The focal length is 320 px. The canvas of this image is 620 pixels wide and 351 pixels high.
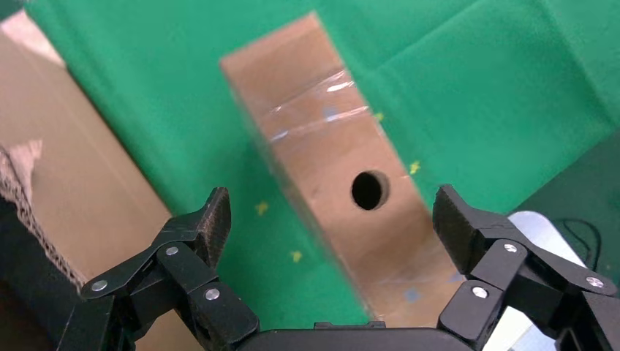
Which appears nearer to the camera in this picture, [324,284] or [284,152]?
[284,152]

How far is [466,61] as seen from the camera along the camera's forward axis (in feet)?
1.329

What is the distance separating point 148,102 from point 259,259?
219mm

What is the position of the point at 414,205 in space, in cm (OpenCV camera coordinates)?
(5.8, 1.4, 17.6)

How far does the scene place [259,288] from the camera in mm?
382

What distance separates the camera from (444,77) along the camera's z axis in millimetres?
401

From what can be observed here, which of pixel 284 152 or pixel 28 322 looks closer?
pixel 284 152

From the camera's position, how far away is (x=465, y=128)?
407 millimetres

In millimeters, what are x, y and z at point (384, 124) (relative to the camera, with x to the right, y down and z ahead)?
(91, -67, 390)

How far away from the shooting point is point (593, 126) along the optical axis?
0.440 metres

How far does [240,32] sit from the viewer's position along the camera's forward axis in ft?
1.196

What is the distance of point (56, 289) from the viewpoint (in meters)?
0.356

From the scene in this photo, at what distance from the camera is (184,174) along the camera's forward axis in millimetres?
360

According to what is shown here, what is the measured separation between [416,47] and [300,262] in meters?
0.303

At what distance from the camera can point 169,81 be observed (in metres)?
0.355

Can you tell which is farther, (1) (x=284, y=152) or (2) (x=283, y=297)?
(2) (x=283, y=297)

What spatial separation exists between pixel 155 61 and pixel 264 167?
0.167m

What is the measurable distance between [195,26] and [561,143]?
0.496 metres

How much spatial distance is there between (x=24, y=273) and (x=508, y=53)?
0.639 metres

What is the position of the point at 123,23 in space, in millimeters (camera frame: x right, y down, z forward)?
(-204, -171, 344)

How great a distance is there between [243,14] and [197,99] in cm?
11.1
